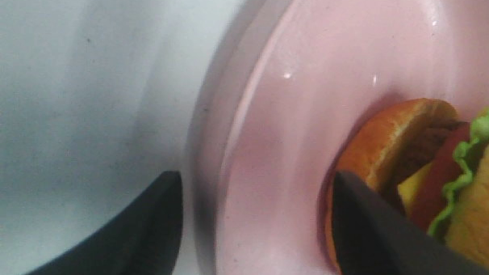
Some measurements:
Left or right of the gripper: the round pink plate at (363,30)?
right
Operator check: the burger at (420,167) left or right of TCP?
right
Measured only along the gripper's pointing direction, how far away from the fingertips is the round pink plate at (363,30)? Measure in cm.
8.6
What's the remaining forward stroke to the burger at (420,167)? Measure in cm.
3.9
